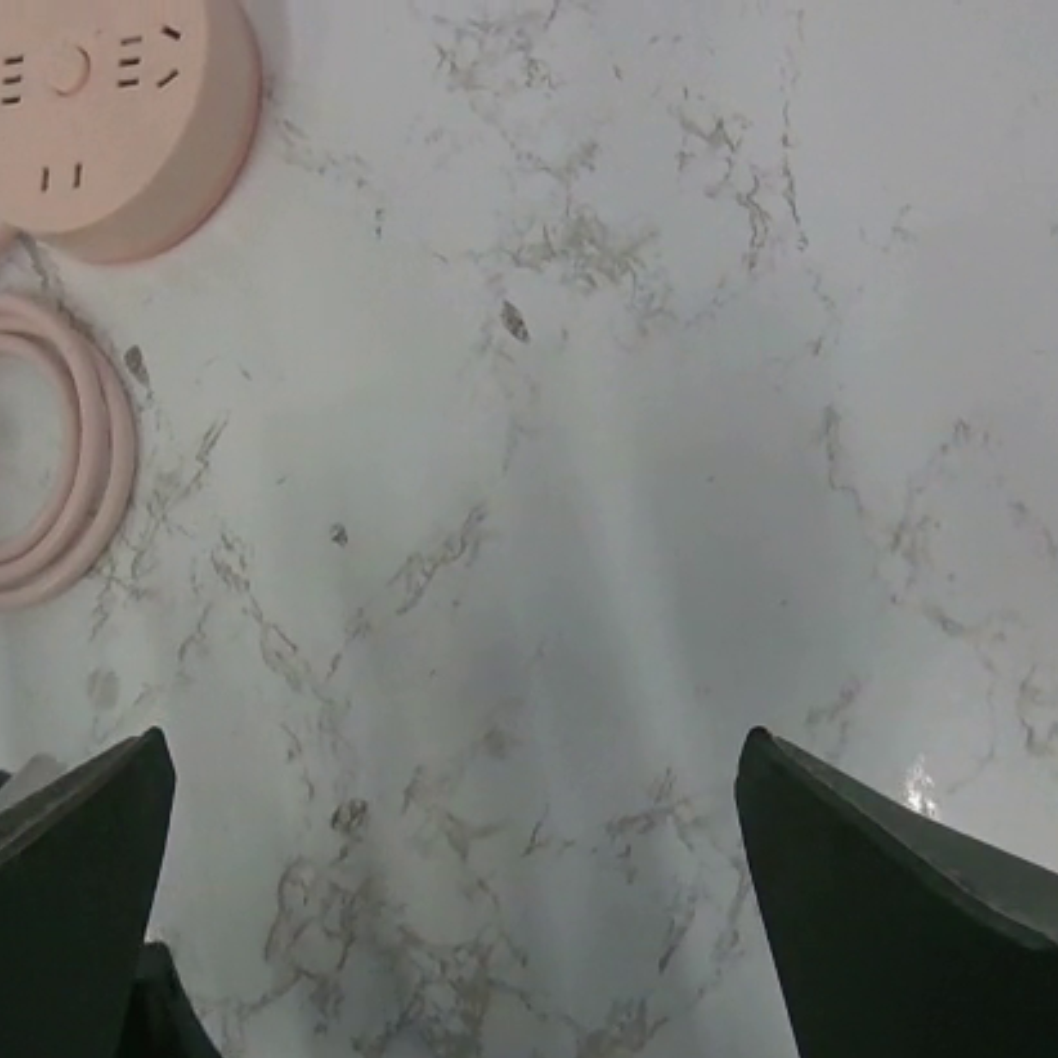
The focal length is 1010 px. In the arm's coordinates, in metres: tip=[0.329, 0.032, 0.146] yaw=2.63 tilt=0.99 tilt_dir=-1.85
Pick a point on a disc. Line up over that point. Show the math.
Disc: pixel (104, 117)
Where the gripper would land: (615, 737)
Error right in the image ≈ -0.146 m
Error up in the image ≈ 0.186 m
Image right, in the arm's axes = (cos(yaw), sin(yaw)) = (cos(2.63), sin(2.63)) = (-0.872, 0.490)
Image up, in the arm's axes = (-sin(yaw), cos(yaw)) = (-0.490, -0.872)
Move = error right × image right + error up × image up = -0.146 × (-0.872, 0.490) + 0.186 × (-0.490, -0.872) = (0.036, -0.234) m
New position = tip + move = (0.329, 0.032) + (0.036, -0.234) = (0.365, -0.202) m
Length of the move = √(0.036² + (-0.234)²) = 0.237 m
Lined up to begin with (within 0.02 m)? 0.237 ≥ 0.02, so no
